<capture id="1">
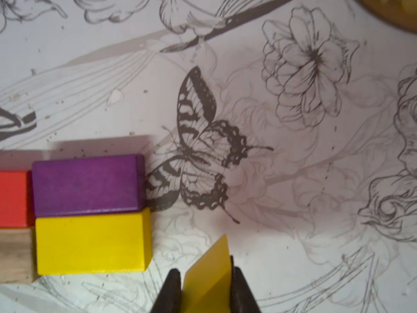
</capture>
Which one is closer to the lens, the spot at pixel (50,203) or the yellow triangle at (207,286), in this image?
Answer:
The nearer one is the yellow triangle at (207,286).
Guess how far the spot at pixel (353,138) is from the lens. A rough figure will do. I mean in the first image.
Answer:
Around 5 inches.
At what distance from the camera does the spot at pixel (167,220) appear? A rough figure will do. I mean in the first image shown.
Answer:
The camera is 5 inches from the spot at pixel (167,220).
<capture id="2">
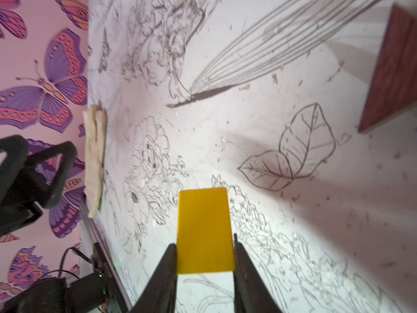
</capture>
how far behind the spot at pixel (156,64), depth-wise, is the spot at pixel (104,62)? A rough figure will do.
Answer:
That's about 5 inches.
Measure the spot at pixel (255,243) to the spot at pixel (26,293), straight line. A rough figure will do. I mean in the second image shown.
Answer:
Estimated: 17 inches.
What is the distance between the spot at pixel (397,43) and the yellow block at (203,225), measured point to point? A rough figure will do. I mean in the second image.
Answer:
About 4 inches, straight-line.
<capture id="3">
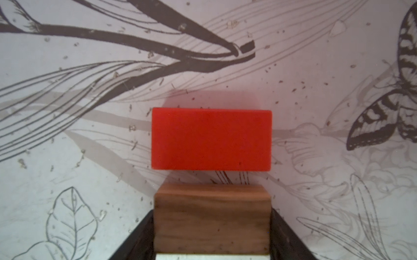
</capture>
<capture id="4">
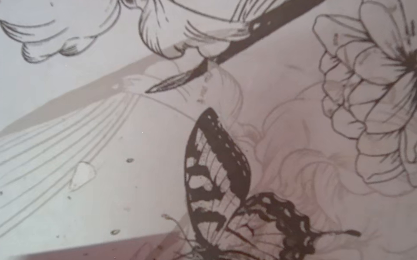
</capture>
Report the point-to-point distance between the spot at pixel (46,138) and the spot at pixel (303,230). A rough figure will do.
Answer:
Close to 4 inches.
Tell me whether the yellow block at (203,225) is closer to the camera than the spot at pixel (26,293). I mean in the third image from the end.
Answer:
yes
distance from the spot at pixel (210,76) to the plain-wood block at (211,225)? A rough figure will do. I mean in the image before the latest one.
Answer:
It's about 3 inches.
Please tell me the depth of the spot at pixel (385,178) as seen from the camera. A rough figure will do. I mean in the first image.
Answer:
Roughly 5 inches.
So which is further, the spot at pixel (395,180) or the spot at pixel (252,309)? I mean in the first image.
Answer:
Farther: the spot at pixel (395,180)
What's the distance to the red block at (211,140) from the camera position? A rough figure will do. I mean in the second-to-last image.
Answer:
Approximately 3 inches.
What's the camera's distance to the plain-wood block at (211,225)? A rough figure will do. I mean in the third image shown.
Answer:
About 3 inches from the camera.
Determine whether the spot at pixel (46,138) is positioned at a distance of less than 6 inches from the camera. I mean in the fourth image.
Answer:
yes
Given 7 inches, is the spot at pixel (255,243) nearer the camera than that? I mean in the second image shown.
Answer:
yes
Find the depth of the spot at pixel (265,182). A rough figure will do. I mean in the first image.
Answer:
5 inches.
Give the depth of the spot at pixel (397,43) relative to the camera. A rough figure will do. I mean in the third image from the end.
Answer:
It's roughly 2 inches from the lens.
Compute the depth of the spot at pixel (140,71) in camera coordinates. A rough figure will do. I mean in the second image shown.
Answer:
10 inches.
